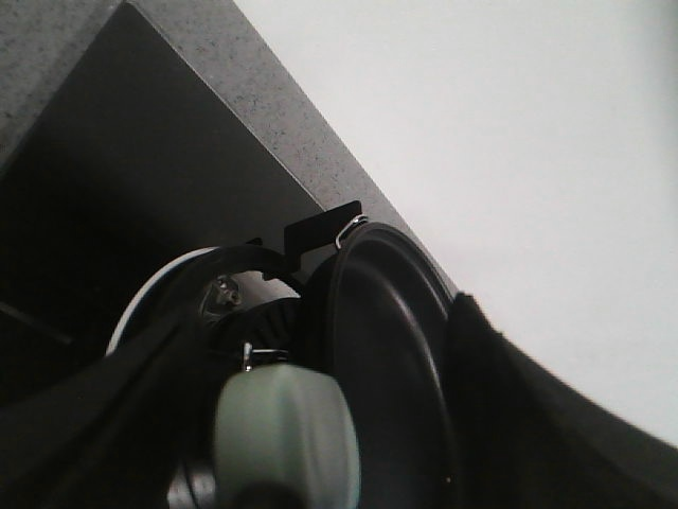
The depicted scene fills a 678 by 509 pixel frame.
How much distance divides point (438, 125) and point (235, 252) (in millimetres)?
242

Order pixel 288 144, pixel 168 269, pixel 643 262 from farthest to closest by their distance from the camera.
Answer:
pixel 643 262
pixel 288 144
pixel 168 269

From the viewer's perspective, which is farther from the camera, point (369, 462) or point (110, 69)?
point (110, 69)

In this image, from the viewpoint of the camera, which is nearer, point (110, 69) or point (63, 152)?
point (63, 152)

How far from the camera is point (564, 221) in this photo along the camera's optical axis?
0.51 metres

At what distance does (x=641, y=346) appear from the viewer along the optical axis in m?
0.67

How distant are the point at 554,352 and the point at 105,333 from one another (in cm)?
64.7

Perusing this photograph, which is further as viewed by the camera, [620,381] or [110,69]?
[620,381]

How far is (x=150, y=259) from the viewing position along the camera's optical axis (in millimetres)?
230

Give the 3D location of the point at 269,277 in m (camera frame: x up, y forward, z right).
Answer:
(-0.025, 0.285, -0.039)

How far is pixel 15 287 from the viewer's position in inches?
6.93

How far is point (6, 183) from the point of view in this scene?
185 millimetres

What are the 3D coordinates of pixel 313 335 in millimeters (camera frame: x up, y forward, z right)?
(-34, 169, -9)

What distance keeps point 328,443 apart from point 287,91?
0.34m

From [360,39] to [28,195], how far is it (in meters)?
0.26

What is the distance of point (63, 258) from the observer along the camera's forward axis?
19.4 cm

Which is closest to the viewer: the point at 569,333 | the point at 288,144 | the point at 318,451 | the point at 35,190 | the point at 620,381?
the point at 318,451

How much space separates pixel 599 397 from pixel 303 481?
2.757 ft

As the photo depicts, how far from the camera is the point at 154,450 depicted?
0.303ft

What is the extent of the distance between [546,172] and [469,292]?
0.657 feet

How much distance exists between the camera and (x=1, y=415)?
2.71 inches

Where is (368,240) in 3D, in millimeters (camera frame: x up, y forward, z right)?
(-4, 241, 13)

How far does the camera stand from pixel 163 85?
27.4cm
